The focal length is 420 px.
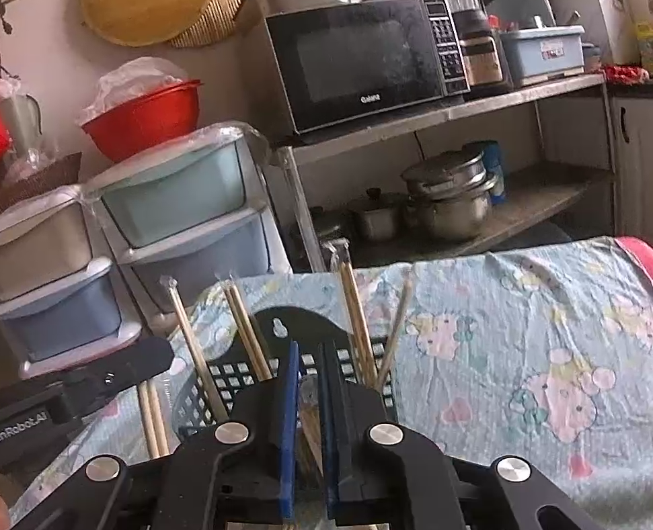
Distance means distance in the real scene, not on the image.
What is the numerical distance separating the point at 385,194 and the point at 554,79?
0.69 metres

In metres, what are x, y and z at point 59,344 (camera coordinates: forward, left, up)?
(0.784, 0.602, -0.186)

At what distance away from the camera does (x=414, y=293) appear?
601mm

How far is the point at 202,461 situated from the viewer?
0.07 metres

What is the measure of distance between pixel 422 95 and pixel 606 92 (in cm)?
80.6

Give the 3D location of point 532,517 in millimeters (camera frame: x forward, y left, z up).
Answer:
(53, -35, -42)

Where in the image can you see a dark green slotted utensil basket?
[237,381]

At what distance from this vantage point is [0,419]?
93mm

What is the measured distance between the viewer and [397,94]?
2.826 feet

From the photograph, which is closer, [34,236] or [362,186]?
[34,236]

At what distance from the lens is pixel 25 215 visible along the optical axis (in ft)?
2.18

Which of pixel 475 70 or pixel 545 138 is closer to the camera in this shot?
pixel 475 70

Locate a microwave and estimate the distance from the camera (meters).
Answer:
(364,65), 0.815 meters

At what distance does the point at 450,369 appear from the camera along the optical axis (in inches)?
16.97

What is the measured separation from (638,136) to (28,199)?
176.5 centimetres

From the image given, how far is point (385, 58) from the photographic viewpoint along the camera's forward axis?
82.8cm

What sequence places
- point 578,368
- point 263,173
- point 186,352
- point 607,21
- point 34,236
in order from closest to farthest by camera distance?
point 578,368
point 186,352
point 34,236
point 263,173
point 607,21

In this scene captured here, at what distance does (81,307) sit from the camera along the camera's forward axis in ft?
2.53

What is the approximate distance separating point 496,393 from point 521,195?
104.6 cm

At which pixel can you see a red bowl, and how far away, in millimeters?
(142,125), 732 millimeters
